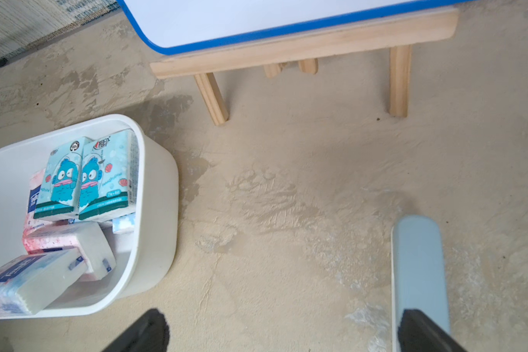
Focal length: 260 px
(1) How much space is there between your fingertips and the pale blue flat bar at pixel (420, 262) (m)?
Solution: Approximately 0.114 m.
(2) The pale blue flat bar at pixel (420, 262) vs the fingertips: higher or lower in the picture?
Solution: Higher.
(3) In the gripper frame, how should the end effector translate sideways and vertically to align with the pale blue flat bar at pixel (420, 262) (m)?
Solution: 0.088 m to the right, then 0.032 m down.
